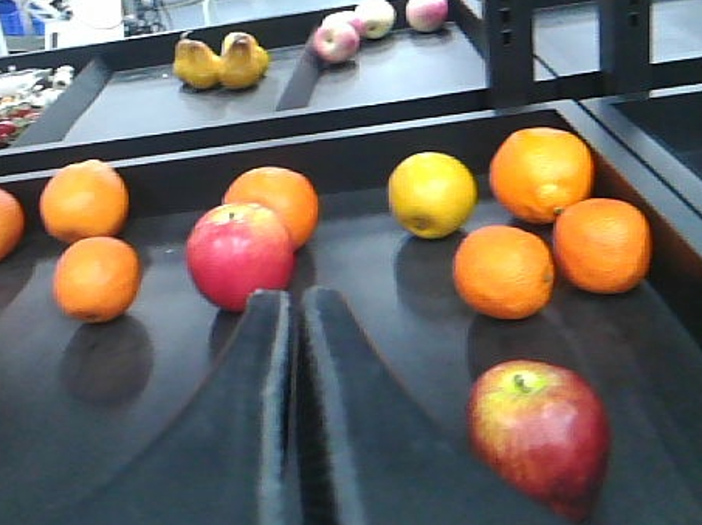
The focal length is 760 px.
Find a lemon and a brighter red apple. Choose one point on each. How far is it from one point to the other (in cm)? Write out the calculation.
Lemon: pixel (433, 188), depth ≈ 72.7 cm
Brighter red apple: pixel (538, 426), depth ≈ 39.0 cm
Difference in the image plane ≈ 10.8 cm
Depth difference = 72.7 − 39.0 = 33.7 cm
Distance = √(difference in the image plane² + depth difference²) = √(10.8² + 33.7²) = 35.4 cm
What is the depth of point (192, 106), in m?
1.36
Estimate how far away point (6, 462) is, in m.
0.56
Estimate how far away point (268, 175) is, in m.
0.77
